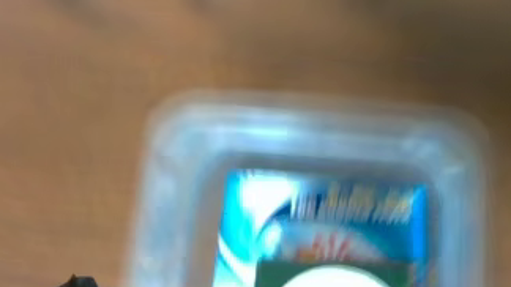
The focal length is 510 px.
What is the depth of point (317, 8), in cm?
32.2
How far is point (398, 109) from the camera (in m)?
0.306
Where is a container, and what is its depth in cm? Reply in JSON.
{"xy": [314, 193], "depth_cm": 27.0}
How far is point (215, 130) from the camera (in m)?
0.308
